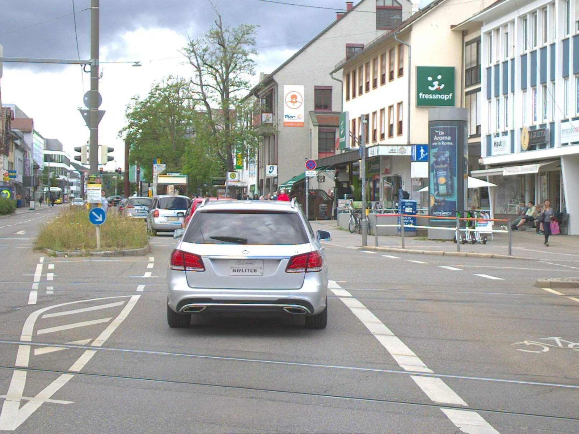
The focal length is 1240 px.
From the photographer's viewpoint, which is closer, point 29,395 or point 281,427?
point 281,427

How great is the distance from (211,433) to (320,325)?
5395 millimetres

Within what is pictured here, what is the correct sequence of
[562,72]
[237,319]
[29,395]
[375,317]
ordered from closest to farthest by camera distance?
1. [29,395]
2. [237,319]
3. [375,317]
4. [562,72]

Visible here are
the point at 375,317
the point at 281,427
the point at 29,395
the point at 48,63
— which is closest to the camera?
the point at 281,427

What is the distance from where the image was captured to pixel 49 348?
1280cm

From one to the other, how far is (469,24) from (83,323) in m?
49.5

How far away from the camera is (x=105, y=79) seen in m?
37.6

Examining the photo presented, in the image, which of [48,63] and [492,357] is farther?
[48,63]

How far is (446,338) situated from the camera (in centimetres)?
1394

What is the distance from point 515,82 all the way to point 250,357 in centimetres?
4533

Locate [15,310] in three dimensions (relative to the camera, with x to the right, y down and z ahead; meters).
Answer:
(-3.73, 1.27, 16.84)

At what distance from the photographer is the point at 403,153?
58893mm

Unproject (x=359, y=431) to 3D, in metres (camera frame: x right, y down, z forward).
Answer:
(0.47, 1.44, 8.38)

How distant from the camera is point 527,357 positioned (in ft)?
40.8

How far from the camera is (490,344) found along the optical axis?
13535 millimetres

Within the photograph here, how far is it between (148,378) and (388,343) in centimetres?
351

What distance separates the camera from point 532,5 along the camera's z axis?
177ft

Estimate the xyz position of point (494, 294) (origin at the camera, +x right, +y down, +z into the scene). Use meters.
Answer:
(3.25, 1.22, 19.63)

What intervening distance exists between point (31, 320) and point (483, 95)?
1875 inches

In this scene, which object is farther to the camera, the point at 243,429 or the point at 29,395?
the point at 29,395

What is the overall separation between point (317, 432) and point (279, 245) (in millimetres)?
4684

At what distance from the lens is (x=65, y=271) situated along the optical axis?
81.3 ft

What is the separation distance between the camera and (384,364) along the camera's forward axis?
38.7 feet
